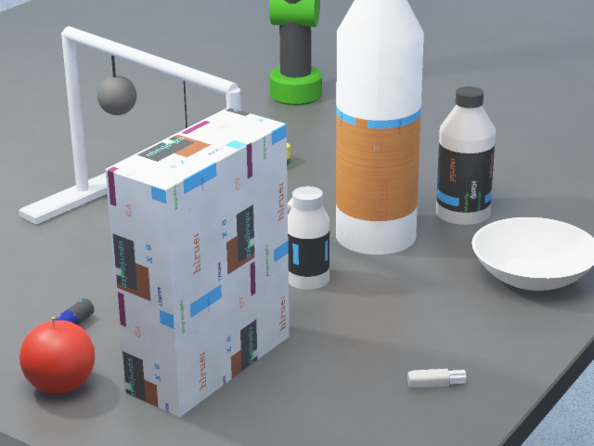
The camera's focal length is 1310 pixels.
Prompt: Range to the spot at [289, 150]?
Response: 1.59 m

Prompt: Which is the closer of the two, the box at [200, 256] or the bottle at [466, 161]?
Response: the box

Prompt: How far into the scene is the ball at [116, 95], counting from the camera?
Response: 1.39 m

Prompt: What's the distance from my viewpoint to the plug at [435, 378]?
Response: 1.17 m

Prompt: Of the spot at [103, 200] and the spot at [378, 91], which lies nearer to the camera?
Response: the spot at [378, 91]

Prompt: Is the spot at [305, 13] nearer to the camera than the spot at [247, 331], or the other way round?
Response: the spot at [247, 331]

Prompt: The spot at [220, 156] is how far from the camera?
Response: 1.09 m

